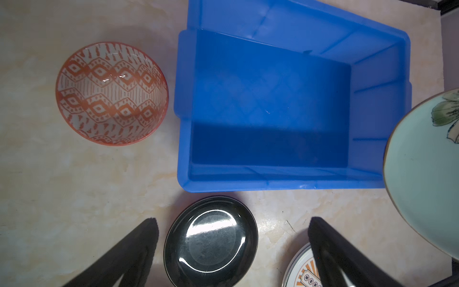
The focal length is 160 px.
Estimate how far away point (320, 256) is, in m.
0.08
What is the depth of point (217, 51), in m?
0.28
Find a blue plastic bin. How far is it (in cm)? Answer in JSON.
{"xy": [273, 184], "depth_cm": 20.3}
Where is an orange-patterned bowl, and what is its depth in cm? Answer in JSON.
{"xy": [112, 93], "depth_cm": 22.8}
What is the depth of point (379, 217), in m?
0.38
